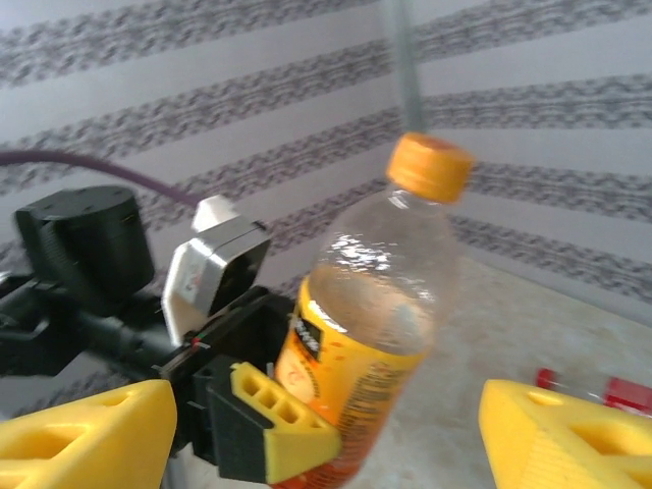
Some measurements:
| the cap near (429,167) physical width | 31 millimetres. |
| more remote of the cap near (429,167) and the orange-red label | The orange-red label. |
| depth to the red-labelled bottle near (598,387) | 481 millimetres. |
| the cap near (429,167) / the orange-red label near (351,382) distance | 100 millimetres. |
